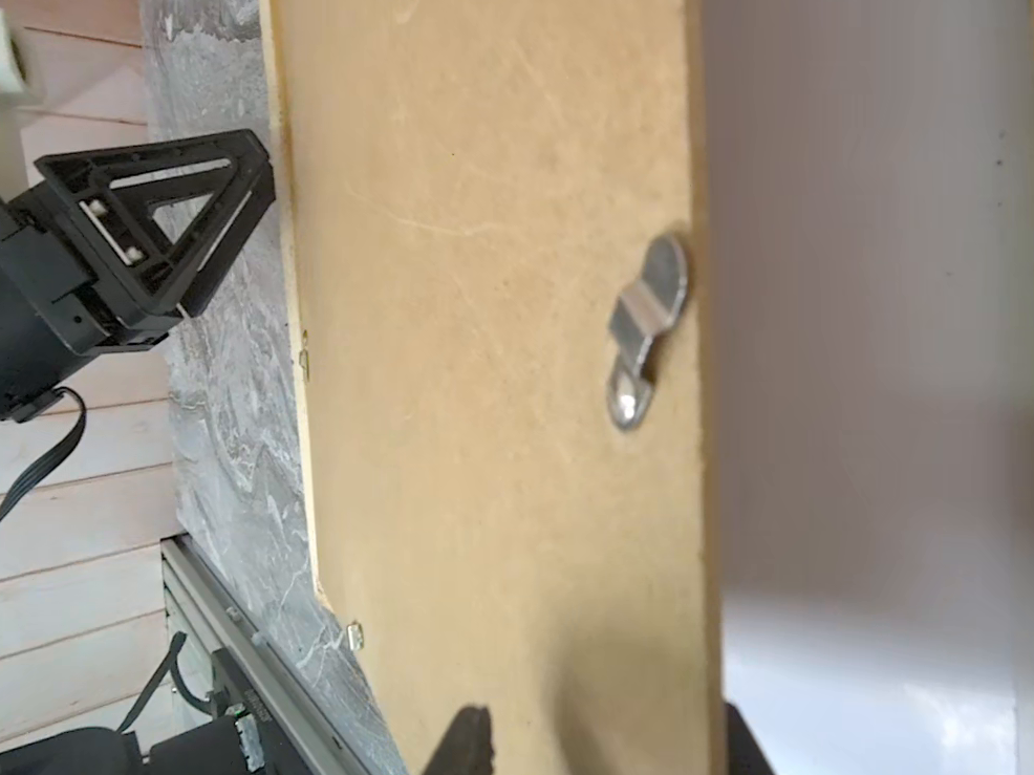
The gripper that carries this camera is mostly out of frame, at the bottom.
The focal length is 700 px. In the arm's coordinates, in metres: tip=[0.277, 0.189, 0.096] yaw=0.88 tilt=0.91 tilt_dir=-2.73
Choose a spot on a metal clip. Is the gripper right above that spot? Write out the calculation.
Metal clip: at (651, 299)
Where the gripper would land: (588, 743)
Gap right in the image ~ 0.013 m
Gap up in the image ~ 0.056 m
Image right, in the arm's axes = (cos(yaw), sin(yaw)) = (cos(0.88), sin(0.88)) = (0.637, 0.771)
Image up, in the arm's axes = (-sin(yaw), cos(yaw)) = (-0.771, 0.637)
Move = gap right * image right + gap up * image up = 0.013 * (0.637, 0.771) + 0.056 * (-0.771, 0.637) = (-0.035, 0.046) m
Target = tip + move = (0.277, 0.189) + (-0.035, 0.046) = (0.242, 0.235) m
Length of the move = sqrt((-0.035)**2 + 0.046**2) = 0.058 m
Lined up (within 0.02 m)? 0.058 >= 0.02, so no
